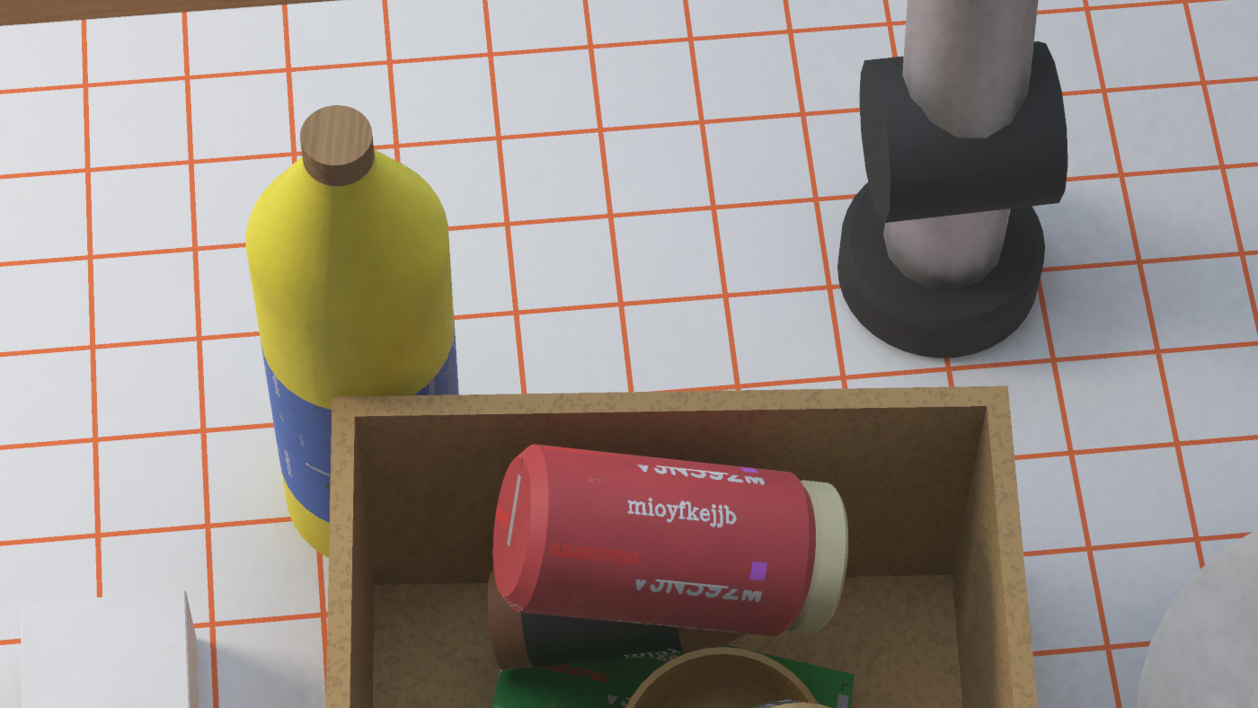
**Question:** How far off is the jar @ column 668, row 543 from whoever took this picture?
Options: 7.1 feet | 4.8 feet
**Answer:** 4.8 feet

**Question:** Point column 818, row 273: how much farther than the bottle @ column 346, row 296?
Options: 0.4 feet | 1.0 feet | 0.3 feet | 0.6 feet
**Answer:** 1.0 feet

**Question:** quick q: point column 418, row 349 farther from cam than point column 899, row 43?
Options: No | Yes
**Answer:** No

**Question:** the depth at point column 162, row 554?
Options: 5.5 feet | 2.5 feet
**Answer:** 5.5 feet

